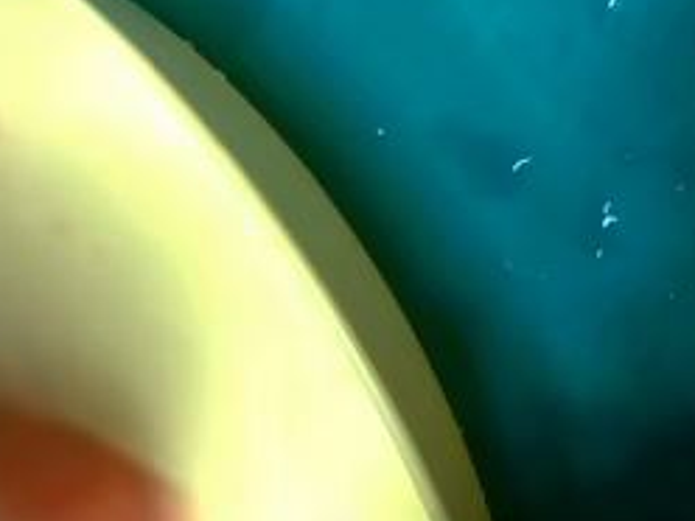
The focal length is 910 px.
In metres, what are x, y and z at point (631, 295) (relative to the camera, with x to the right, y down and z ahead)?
(0.026, 0.003, 0.082)

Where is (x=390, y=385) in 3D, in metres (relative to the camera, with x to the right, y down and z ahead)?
(0.005, 0.012, 0.091)

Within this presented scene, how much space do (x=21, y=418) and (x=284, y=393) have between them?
0.174 feet

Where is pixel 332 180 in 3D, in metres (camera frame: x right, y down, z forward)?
(-0.001, -0.009, 0.101)

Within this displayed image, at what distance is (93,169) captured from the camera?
0.414ft

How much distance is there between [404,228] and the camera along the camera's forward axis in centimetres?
9.6

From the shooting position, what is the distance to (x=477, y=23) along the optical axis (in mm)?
87

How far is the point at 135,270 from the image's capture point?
4.94 inches

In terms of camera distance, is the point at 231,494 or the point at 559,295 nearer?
the point at 559,295

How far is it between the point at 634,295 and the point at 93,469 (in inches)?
3.47

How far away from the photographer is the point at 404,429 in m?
0.088

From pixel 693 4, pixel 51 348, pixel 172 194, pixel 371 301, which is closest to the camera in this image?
pixel 693 4

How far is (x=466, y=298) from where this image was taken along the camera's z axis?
0.305 feet

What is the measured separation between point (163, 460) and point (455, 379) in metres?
0.052

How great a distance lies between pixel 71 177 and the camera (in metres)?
0.129

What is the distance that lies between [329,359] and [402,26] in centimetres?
3.9

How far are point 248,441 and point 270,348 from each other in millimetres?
14

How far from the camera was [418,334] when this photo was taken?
0.099 metres

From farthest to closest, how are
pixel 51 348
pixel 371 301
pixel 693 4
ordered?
pixel 51 348 → pixel 371 301 → pixel 693 4

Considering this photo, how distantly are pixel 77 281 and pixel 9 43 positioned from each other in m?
0.033

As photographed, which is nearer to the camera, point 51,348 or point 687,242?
point 687,242

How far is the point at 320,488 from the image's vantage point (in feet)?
0.370
